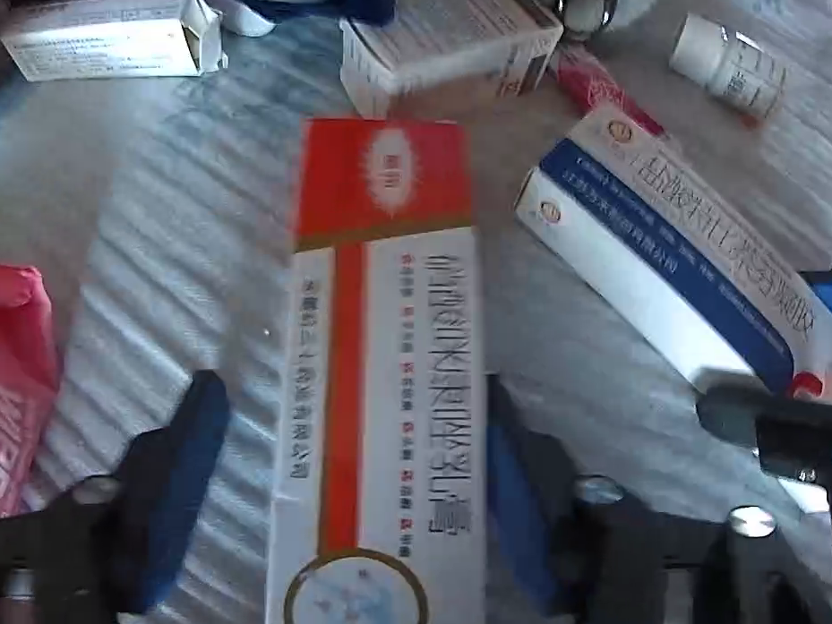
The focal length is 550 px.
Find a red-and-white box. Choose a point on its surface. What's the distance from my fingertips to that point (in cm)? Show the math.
Where the fingertips would meet: at (339, 387), depth ≈ 13.1 cm
Red-and-white box: at (383, 400), depth ≈ 10.0 cm
Ahead = object depth − fingertip depth = 10.0 − 13.1 = -3.1 cm
Right of the fingertips ≈ 0.8 cm
Down from the fingertips ≈ -0.6 cm
Total distance = √(ahead² + right² + down²) = √((-3.1)² + 0.8² + (-0.6)²) = 3.3 cm
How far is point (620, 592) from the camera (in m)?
0.05
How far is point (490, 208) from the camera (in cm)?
14.3
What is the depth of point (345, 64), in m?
0.15
